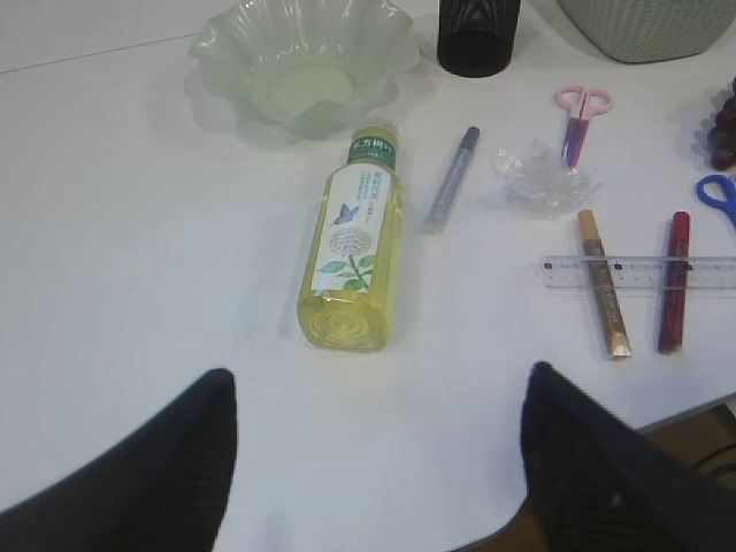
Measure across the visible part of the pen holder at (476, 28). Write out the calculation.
True size ≈ 7.5 cm
Edge pixels: (438, 38), (513, 38)
Size in pixels = 513 - 438 = 75 px
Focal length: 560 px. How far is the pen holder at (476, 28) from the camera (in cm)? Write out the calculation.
Depth = focal length * true size / size in pixels = 560 * 7.5 / 75 = 56.0 cm
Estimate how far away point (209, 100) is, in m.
0.58
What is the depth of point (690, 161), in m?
0.50
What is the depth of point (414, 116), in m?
0.56
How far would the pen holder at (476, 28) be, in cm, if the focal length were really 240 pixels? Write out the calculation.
Depth = focal length * true size / size in pixels = 240 * 7.5 / 75 = 24.0 cm
